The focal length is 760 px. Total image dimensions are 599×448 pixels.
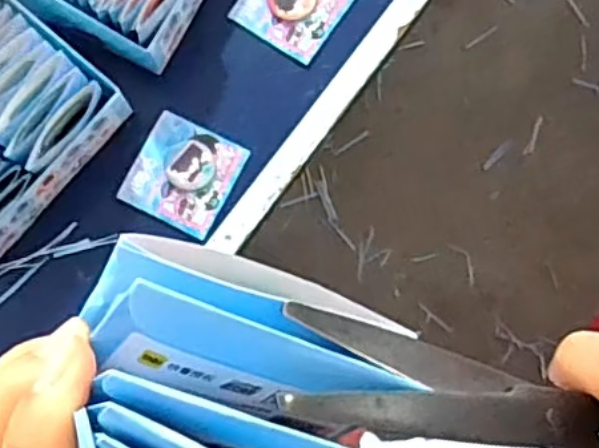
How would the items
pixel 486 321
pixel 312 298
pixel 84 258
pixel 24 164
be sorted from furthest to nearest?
1. pixel 486 321
2. pixel 84 258
3. pixel 24 164
4. pixel 312 298

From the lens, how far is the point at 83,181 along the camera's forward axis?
511 mm

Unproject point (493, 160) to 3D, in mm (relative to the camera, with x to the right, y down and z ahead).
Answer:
(330, -110, 1294)

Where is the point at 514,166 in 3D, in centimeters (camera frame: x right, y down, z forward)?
(36.7, -9.8, 129.6)

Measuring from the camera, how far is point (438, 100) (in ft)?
4.304

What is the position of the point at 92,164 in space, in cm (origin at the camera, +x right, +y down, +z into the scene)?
(-14.2, -4.1, 51.3)

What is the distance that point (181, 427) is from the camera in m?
0.138

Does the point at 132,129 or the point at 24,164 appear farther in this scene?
the point at 132,129

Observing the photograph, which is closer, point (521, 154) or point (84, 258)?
point (84, 258)

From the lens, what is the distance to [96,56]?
1.716 feet

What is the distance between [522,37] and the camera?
4.376 ft

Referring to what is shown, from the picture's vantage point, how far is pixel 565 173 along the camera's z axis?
130.2 cm

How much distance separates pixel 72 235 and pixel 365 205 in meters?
0.831

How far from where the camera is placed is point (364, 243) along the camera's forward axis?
127.1 cm

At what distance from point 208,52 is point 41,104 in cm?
13.1

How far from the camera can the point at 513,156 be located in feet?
4.265

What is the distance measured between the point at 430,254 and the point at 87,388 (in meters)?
1.161

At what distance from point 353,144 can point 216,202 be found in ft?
2.668

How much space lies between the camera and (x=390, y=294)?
1.259m

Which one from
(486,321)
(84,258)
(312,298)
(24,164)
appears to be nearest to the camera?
(312,298)

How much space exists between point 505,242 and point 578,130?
24.4cm

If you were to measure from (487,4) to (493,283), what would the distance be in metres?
0.495
